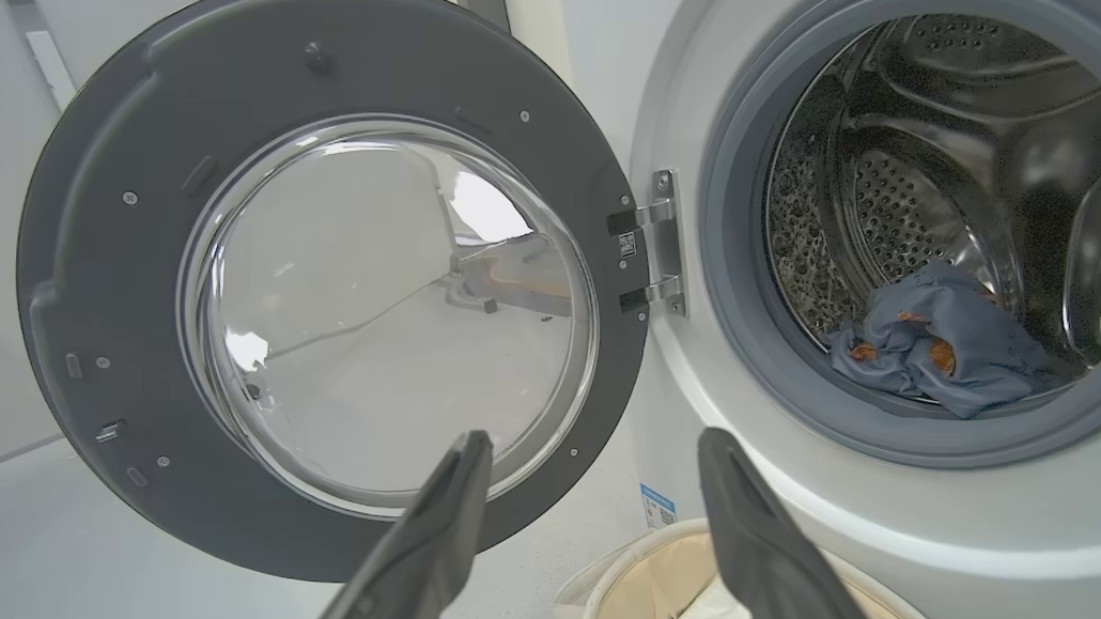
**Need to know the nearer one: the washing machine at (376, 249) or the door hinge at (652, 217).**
The washing machine

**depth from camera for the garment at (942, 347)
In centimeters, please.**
43.8 centimeters

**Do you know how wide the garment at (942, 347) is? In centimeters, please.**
13.4 centimeters

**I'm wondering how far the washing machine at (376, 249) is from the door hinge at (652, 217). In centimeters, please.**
24.9 centimeters

